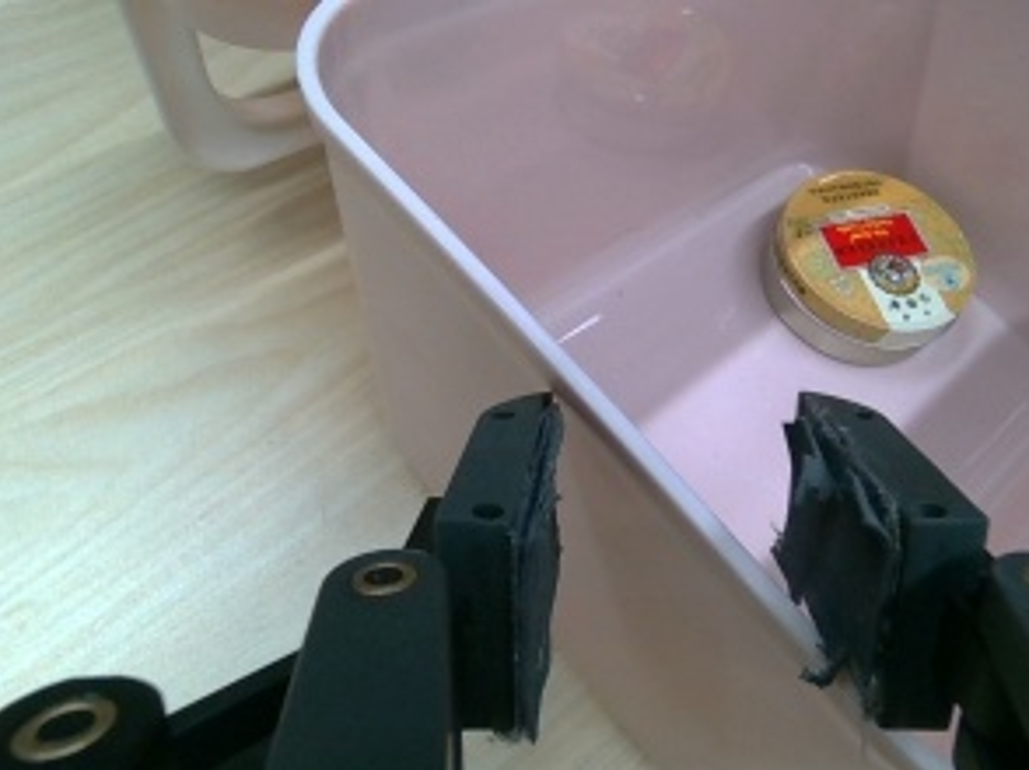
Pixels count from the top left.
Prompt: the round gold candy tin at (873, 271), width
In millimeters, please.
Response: approximately 66 mm

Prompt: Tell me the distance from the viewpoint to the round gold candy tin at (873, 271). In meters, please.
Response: approximately 0.253 m

